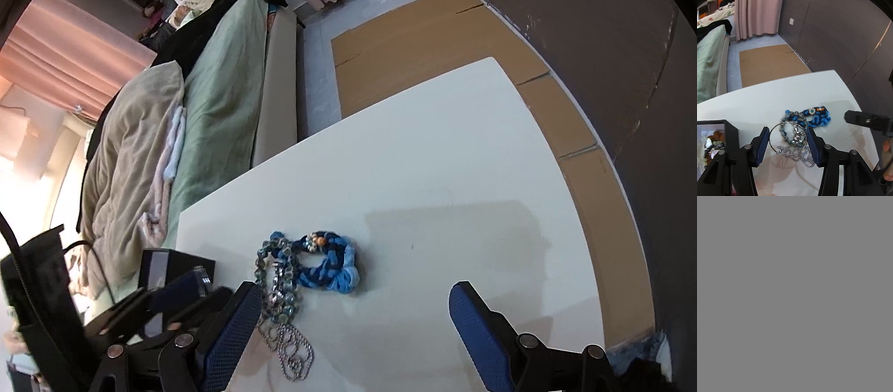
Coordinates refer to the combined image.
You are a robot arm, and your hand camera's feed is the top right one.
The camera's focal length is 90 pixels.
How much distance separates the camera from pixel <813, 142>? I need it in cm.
8.7 centimetres
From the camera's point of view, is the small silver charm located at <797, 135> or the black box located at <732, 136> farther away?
the small silver charm
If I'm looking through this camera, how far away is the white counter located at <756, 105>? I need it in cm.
17.9 centimetres
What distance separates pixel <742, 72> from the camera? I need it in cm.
76.3 centimetres
